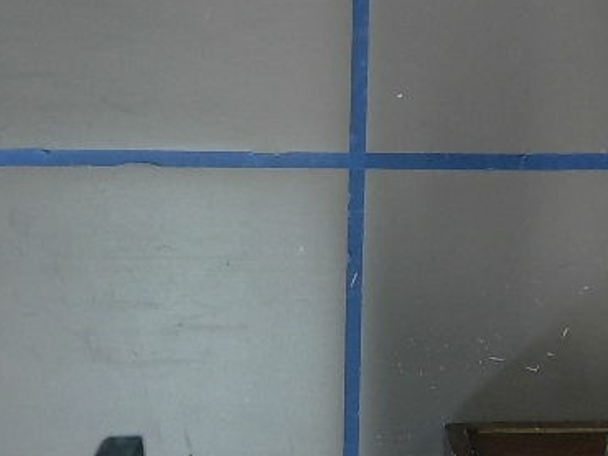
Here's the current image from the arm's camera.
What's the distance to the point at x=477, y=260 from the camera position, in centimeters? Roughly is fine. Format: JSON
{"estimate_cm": 47}

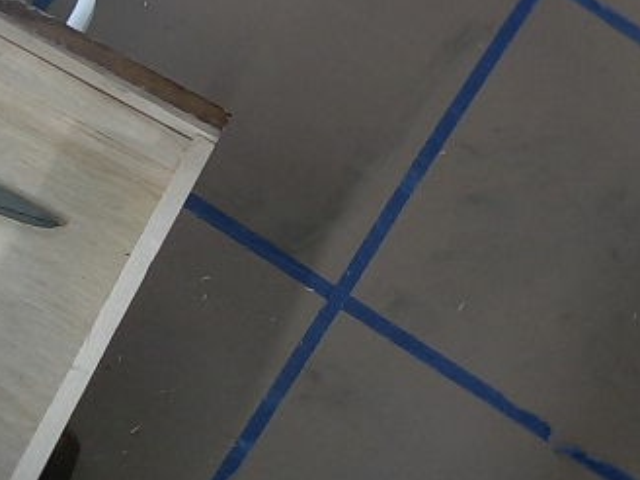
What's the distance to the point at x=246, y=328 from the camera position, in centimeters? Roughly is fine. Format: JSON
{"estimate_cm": 54}

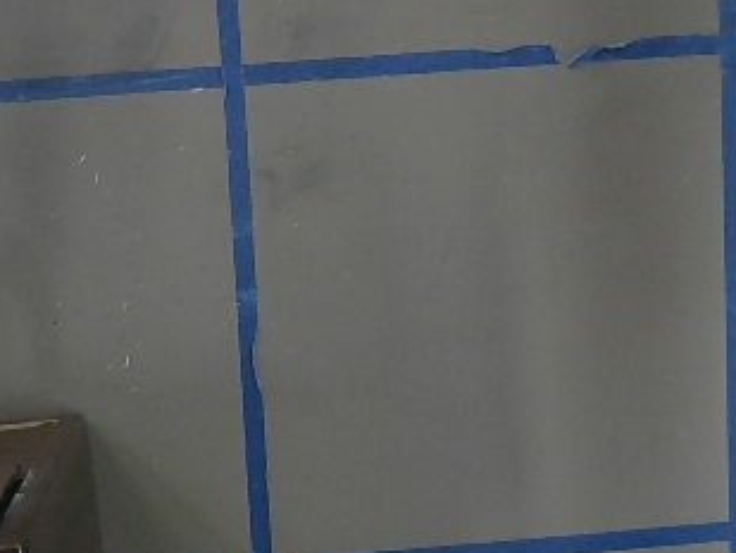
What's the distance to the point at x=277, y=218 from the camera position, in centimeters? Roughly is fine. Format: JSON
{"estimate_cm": 52}

